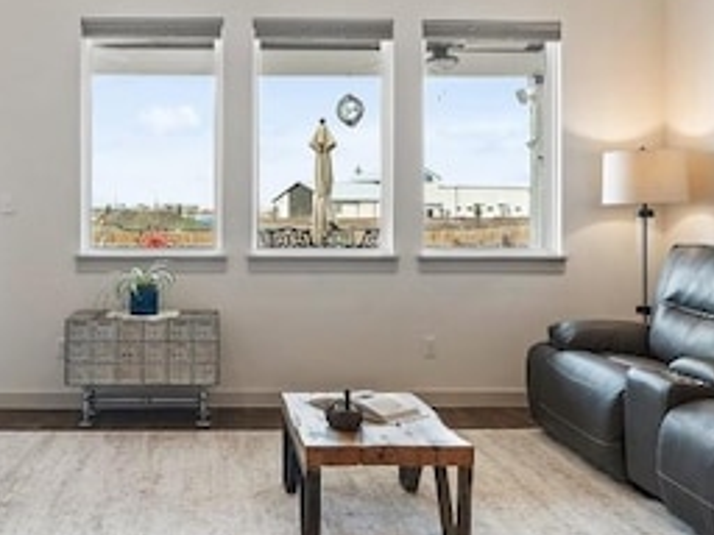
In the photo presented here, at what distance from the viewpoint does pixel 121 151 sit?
18.7 feet

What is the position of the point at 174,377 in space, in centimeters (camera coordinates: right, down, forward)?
(-110, 65, 524)

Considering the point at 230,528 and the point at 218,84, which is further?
the point at 218,84

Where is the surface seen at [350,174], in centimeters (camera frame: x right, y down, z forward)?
(-7, -62, 593)

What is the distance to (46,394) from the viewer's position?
5510 millimetres

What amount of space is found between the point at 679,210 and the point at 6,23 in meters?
4.38

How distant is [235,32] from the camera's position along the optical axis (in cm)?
564

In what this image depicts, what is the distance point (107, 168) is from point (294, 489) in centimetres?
278

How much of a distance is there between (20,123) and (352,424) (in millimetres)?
3327

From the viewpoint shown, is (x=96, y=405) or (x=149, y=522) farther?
(x=96, y=405)

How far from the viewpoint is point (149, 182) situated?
572cm

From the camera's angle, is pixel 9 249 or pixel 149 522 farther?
pixel 9 249

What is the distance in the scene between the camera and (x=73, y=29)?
5.47m

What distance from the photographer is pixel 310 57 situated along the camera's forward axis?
5841 millimetres

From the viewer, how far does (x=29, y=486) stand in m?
3.84

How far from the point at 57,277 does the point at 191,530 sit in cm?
267

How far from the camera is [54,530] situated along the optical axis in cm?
330

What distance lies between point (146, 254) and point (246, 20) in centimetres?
162

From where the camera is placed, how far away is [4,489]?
3783 mm

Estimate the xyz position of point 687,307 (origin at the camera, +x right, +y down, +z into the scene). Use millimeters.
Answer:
(1636, 199, 4843)

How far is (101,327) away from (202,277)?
79cm
